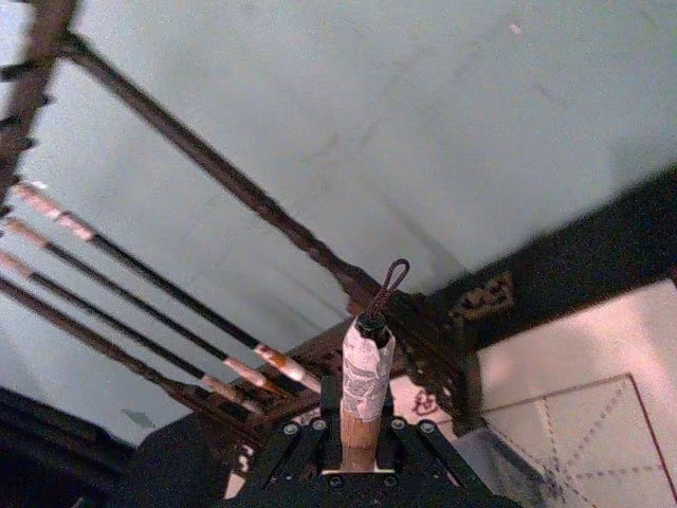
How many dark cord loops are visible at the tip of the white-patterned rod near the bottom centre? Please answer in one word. One
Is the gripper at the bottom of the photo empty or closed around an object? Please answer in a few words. Closed around an object
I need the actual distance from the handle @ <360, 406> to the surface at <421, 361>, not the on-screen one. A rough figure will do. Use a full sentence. The Euclidean distance from the handle @ <360, 406> to the surface at <421, 361> measures 15 centimeters.
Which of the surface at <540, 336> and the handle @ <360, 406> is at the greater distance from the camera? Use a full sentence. From the camera's viewpoint, the farther of the surface at <540, 336> and the handle @ <360, 406> is the surface at <540, 336>.
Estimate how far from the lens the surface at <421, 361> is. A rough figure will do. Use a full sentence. The range from the camera to the surface at <421, 361> is 28 centimeters.
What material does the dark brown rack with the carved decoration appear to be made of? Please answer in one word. Wood
